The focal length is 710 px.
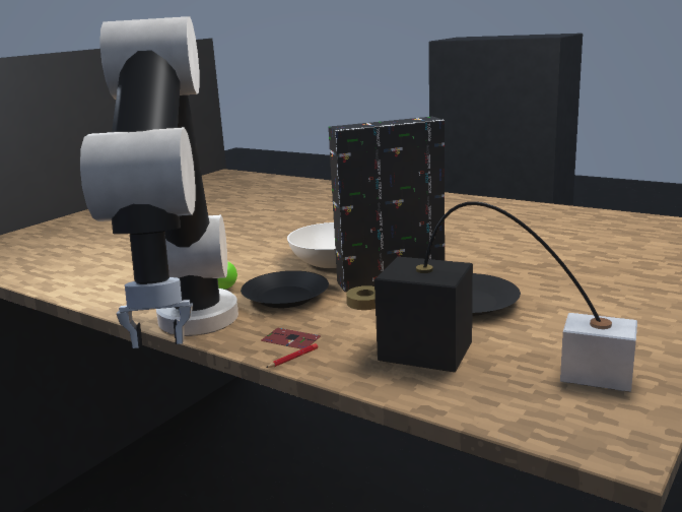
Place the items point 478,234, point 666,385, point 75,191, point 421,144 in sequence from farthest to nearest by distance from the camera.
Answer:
point 75,191, point 478,234, point 421,144, point 666,385

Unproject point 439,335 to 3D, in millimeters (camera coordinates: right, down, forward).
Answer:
(143, 115, 1022)

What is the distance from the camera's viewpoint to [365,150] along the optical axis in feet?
4.17

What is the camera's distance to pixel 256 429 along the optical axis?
2.38 meters

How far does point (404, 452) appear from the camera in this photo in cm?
221.1

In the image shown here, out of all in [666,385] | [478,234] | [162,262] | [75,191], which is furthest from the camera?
[75,191]

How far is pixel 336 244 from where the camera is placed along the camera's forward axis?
135.9 centimetres

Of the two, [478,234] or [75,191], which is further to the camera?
[75,191]

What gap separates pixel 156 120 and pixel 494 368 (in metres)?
0.59

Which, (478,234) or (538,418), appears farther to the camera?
(478,234)

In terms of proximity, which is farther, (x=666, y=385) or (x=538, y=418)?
(x=666, y=385)

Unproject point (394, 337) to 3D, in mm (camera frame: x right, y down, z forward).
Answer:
(79, 122, 1053)

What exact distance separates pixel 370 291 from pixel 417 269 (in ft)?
0.86

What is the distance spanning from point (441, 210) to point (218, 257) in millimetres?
443

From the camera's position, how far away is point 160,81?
92.7 cm

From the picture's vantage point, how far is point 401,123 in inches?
50.49

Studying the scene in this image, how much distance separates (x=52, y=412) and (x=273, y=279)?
1065mm

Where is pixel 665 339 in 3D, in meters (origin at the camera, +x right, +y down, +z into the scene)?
(0.499, 0.129, 1.099)

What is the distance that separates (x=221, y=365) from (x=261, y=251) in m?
0.51

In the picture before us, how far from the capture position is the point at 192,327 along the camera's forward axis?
1188mm

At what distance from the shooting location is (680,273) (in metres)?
1.35

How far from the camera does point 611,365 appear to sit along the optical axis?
95.6 cm

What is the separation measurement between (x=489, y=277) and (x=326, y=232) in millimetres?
413
